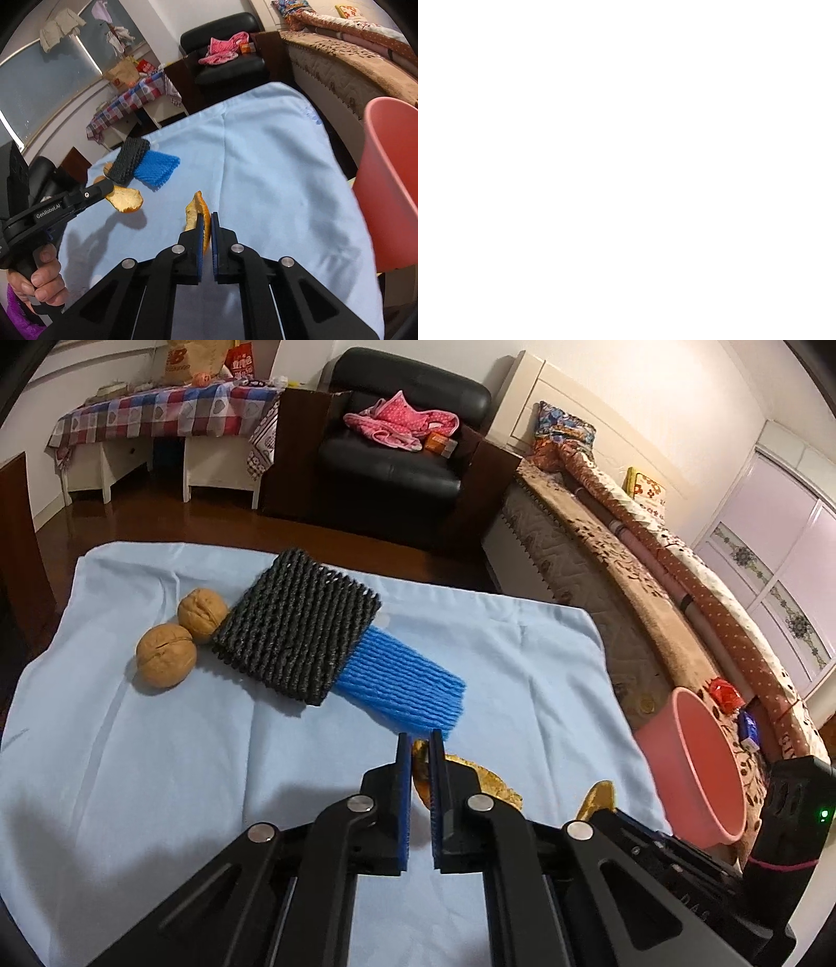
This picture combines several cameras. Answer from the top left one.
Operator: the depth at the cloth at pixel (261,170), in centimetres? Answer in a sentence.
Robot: In camera coordinates, the cloth at pixel (261,170) has a depth of 16.6 centimetres.
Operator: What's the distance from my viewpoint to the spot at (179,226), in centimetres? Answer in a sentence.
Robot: The spot at (179,226) appears at a camera distance of 16.8 centimetres.
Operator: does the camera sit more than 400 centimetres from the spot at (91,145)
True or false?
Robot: False.
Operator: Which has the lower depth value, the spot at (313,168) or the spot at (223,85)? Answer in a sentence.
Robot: Out of the spot at (313,168) and the spot at (223,85), closest to the camera is the spot at (313,168).
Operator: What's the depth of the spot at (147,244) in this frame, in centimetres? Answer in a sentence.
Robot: Seen from the camera, the spot at (147,244) lies at a depth of 16.9 centimetres.
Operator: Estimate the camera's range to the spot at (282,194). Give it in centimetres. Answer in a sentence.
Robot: Relative to the camera, the spot at (282,194) sits at a depth of 13.9 centimetres.
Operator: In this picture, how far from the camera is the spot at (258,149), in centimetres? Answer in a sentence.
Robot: Looking through the camera, the spot at (258,149) is about 18.4 centimetres away.
